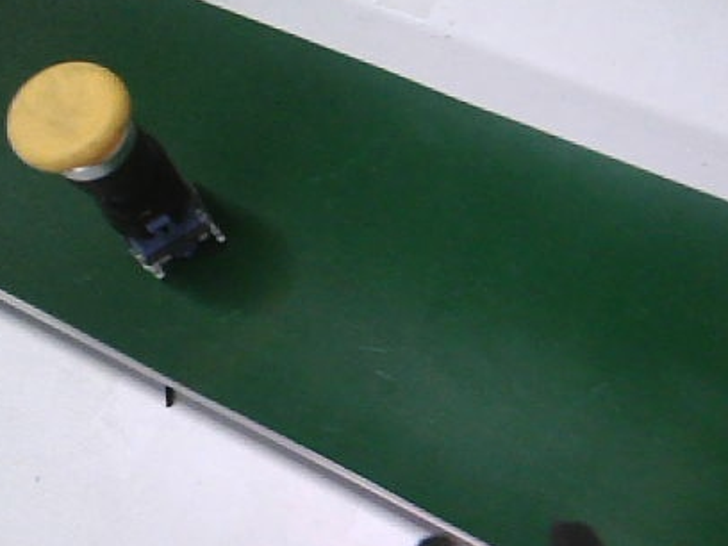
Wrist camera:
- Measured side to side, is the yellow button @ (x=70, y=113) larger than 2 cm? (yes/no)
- Yes.
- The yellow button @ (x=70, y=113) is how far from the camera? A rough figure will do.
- 27 cm.
